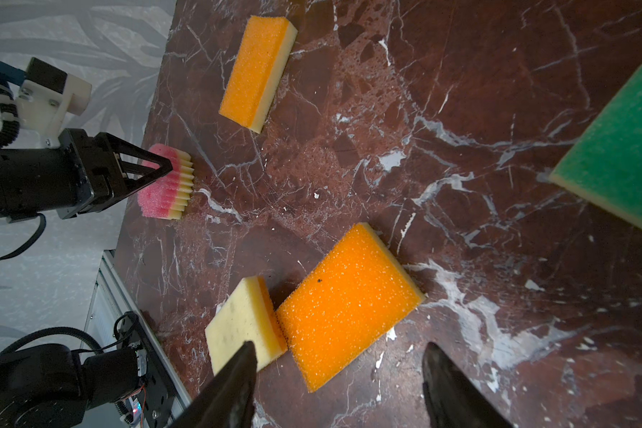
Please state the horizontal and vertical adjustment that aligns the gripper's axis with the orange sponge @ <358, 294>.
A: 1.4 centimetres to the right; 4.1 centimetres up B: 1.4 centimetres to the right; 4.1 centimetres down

B

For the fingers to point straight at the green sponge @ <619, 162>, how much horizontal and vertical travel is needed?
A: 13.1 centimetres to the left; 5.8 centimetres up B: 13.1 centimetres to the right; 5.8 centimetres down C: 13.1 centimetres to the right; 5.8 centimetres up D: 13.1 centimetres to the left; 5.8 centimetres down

C

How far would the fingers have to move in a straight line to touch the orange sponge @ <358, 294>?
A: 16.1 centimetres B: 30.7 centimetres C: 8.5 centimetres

C

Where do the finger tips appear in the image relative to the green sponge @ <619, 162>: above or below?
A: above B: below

B

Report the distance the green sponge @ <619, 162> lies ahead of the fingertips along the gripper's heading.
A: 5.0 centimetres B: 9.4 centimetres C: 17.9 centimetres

A

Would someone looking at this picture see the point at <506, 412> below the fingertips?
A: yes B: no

A

